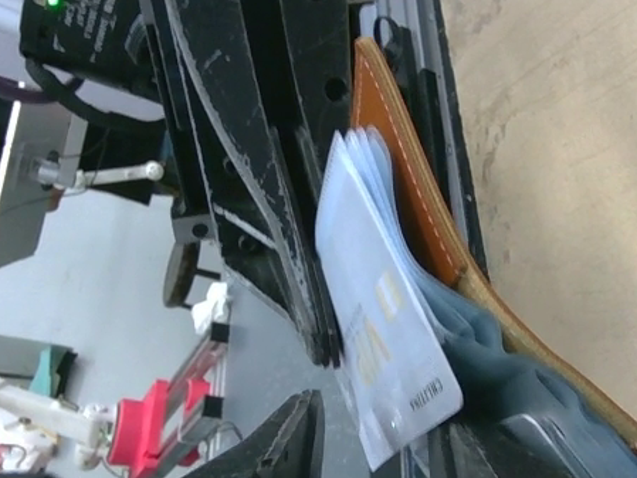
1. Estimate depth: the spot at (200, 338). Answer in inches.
~36.5 inches
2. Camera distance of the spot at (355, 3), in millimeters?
~218 millimeters
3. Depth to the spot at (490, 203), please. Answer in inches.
~15.1 inches
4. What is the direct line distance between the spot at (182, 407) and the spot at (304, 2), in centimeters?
~85.1 centimeters
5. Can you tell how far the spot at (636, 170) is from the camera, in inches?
~10.9 inches
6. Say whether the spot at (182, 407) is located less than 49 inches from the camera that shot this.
Yes
